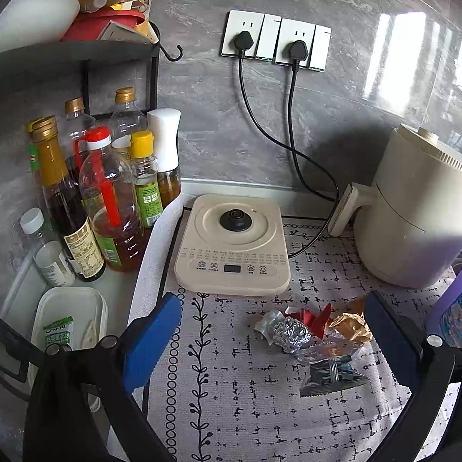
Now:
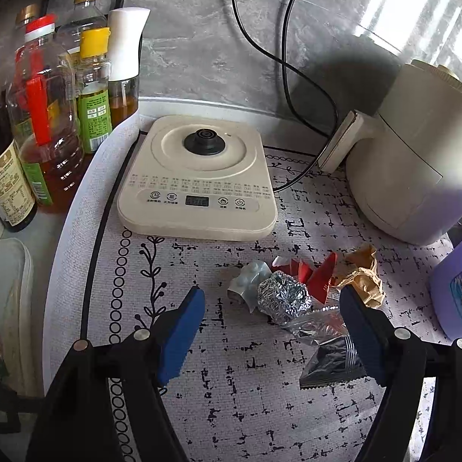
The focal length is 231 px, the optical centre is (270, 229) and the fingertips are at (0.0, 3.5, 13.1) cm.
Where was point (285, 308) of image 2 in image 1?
[290, 340]
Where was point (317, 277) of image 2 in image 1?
[318, 321]
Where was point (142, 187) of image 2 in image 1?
[191, 258]
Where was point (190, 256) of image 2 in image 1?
[228, 307]
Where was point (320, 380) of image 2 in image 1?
[314, 390]
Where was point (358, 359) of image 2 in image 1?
[340, 376]
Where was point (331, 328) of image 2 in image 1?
[323, 354]
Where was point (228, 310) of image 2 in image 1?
[254, 343]
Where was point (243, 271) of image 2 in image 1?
[264, 317]
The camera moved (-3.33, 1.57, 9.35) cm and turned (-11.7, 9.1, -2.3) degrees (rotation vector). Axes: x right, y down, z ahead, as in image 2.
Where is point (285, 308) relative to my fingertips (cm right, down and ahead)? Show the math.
Match in image 1: (290, 340)
Lens distortion: large, but it has little effect on this depth
Without the rotation = (290, 340) rotated by (11.7, -9.1, 2.3) degrees = (250, 286)
Shift in x = 250 - 285 = -35 px
Pixels from centre = 250 - 270 = -20 px
Depth = (focal length · move right - pixels from centre · move ahead) / shift = (231 · (-3.33) - (-20) · 9.35) / (-35) = (-769.23 - (-187)) / (-35) = -582.23 / (-35) = 16.6 cm
Right of the camera ≈ 1.1 cm
Down from the camera ≈ 5.9 cm
From the fingertips = (right, down, depth) - fingertips = (1.1, 5.9, 16.6) - (0.0, 3.5, 13.1) = (1.1, 2.4, 3.5) cm
Would closing now pinch that exact spot? no
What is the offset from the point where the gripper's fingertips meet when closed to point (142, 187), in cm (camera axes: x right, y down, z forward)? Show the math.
Match in image 1: (191, 258)
Lens distortion: too large to triangulate
Depth by eye ≈ 21.0 cm
Right of the camera ≈ -13.3 cm
Down from the camera ≈ -4.4 cm
From the fingertips = (right, down, depth) - fingertips = (-13.3, -4.4, 21.0) - (0.0, 3.5, 13.1) = (-13.3, -7.9, 7.9) cm
Would closing now pinch that exact spot? no
